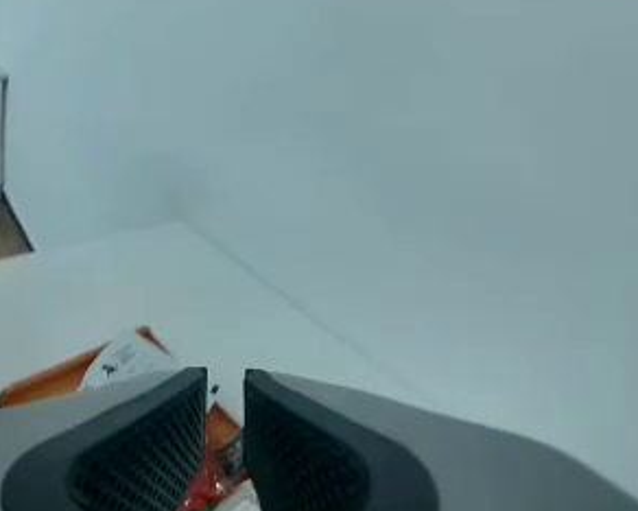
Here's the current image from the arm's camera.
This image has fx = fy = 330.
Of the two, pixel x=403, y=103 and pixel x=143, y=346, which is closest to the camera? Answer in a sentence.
When pixel x=403, y=103 and pixel x=143, y=346 are compared by distance to the camera, the closer is pixel x=143, y=346.

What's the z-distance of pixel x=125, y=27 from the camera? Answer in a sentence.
The range from the camera to pixel x=125, y=27 is 22.1 inches.

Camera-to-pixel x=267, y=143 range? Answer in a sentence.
From the lens, pixel x=267, y=143 is about 18.8 inches away.

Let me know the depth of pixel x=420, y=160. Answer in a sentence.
The range from the camera to pixel x=420, y=160 is 15.5 inches.

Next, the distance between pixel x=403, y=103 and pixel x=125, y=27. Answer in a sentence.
Measured in 3D, the distance from pixel x=403, y=103 to pixel x=125, y=27 is 26.1 inches.

